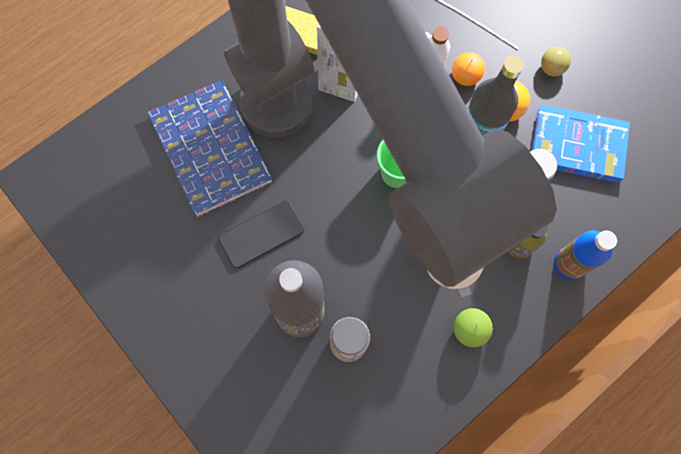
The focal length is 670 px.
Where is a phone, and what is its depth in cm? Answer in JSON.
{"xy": [261, 234], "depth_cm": 124.9}
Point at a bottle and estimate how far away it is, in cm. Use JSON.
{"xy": [296, 297], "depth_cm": 94.7}
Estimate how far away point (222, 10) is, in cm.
218.4
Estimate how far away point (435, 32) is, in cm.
121.6
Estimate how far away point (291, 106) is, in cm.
127.5
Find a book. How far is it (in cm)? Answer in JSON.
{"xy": [210, 147], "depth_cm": 128.4}
